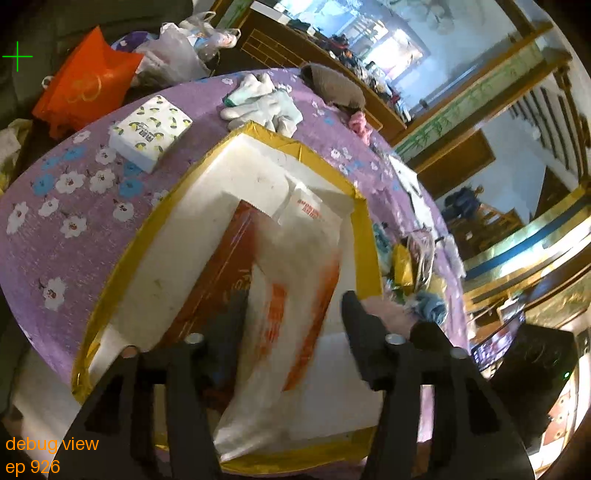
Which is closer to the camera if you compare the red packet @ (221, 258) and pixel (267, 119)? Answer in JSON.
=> {"answer": "red packet @ (221, 258)"}
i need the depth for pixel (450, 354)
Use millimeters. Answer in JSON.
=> {"answer_mm": 64}
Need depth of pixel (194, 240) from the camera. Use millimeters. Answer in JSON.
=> {"answer_mm": 153}
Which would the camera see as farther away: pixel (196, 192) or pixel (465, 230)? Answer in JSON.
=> {"answer": "pixel (465, 230)"}
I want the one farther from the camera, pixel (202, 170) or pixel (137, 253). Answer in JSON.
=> {"answer": "pixel (202, 170)"}
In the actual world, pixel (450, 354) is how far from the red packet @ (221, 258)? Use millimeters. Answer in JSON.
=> {"answer_mm": 137}
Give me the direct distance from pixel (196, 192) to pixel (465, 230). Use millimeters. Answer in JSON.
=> {"answer_mm": 3923}
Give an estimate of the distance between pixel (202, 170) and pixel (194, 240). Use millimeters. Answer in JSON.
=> {"answer_mm": 62}
